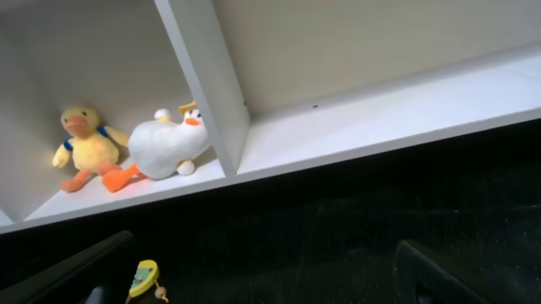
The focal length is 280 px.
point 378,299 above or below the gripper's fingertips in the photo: Below.
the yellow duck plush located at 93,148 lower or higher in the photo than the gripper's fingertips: Higher.
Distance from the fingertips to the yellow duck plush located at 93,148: 0.428 metres.
